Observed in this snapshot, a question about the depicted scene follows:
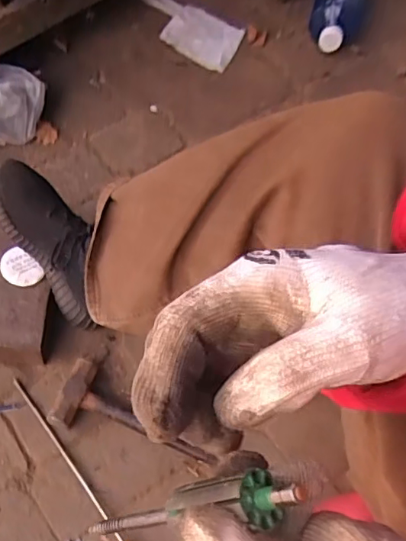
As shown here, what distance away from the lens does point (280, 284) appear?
0.740 feet

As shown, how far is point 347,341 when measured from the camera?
0.21 meters

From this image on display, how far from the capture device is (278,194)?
1.455 feet

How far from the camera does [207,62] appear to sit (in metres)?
1.15

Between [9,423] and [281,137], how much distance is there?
508 mm

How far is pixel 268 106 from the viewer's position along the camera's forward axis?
118.6 cm

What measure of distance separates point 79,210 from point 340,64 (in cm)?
64.5

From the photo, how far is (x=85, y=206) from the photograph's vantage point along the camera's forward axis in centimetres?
89.6

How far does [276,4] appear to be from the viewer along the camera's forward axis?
122.7 centimetres

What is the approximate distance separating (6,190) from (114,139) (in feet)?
1.08

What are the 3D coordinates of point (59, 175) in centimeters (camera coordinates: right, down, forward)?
(-25.2, -15.8, 92.8)

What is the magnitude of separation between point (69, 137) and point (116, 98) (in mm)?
130

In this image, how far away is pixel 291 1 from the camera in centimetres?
122.6

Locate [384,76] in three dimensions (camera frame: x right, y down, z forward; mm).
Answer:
(350, -371, 1269)

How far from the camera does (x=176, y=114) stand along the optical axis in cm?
108.2

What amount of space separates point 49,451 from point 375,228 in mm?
497

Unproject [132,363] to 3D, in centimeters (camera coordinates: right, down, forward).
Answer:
(-10.8, 14.2, 77.4)

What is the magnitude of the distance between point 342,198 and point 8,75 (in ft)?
2.17
